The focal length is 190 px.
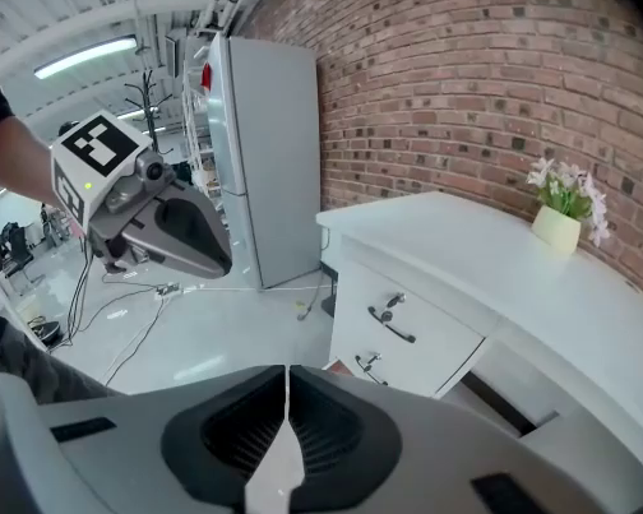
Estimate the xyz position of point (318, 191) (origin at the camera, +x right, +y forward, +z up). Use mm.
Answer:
(-15, 1280, 438)

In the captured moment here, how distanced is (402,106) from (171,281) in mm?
1999

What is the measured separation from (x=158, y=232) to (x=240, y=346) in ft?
3.169

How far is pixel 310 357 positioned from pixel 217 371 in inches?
18.63

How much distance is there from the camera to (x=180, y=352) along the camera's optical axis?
0.811 meters

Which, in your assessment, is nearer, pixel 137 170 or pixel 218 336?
pixel 137 170

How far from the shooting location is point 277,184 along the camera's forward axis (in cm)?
107.8

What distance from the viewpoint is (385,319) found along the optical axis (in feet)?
1.174

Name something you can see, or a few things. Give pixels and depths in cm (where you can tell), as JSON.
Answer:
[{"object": "small flower pot", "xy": [558, 227]}, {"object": "drawer fronts", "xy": [399, 322], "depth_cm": 36.2}]

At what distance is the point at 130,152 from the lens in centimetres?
10.8

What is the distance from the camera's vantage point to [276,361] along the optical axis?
854 mm

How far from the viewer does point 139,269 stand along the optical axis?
1.525 m

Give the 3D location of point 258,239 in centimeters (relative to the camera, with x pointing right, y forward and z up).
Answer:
(-38.5, 114.2, 11.4)

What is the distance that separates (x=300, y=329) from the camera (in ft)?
3.435

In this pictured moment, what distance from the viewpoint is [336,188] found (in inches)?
49.38

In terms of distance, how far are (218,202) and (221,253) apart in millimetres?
2284

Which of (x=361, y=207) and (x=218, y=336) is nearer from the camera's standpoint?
(x=361, y=207)
